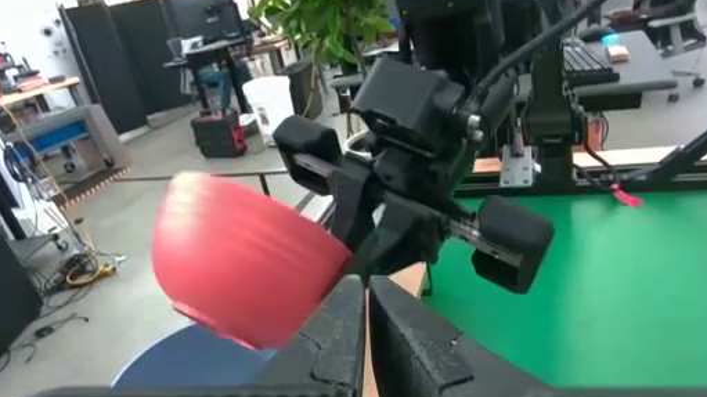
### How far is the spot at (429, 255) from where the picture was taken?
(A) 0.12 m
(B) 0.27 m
B

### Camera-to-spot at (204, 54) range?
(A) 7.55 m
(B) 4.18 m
B

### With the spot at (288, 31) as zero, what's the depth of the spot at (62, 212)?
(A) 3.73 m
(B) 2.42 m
B

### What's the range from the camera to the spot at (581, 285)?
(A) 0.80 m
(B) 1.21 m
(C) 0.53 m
C

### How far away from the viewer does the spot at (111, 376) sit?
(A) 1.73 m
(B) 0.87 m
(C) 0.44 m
A

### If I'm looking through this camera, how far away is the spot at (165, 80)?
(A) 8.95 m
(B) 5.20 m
B

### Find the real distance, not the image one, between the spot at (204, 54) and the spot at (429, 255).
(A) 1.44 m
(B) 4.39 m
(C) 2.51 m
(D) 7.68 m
B

